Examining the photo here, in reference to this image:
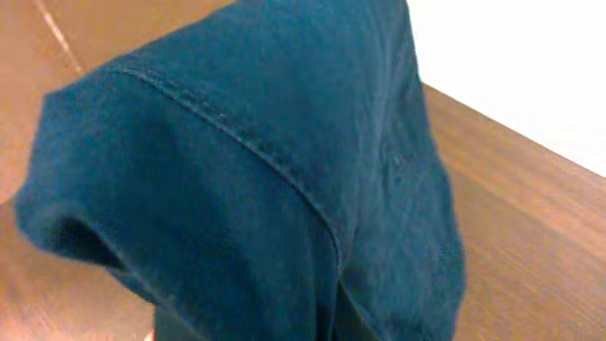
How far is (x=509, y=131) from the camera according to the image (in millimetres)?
500

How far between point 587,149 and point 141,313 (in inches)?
24.39

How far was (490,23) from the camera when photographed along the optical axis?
43.6 centimetres

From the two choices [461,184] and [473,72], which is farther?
[473,72]

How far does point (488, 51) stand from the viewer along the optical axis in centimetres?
45.9

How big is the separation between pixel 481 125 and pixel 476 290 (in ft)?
0.93

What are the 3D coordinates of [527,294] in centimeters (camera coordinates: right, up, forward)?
(25.3, -13.9, 34.3)

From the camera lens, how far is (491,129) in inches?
19.71

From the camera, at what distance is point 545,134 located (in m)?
0.47

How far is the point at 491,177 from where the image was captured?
0.44m

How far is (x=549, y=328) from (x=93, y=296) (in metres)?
0.47

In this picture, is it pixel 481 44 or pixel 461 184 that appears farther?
pixel 481 44

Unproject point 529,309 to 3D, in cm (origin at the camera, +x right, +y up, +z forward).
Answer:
(24.8, -15.1, 33.3)

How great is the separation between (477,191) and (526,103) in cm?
17.0

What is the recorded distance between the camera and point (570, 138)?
1.492 feet

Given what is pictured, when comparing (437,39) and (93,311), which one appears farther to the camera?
(437,39)

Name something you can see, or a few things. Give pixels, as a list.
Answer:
- large dark navy-blue fabric garment [283,170]

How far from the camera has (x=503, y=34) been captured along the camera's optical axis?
17.12 inches
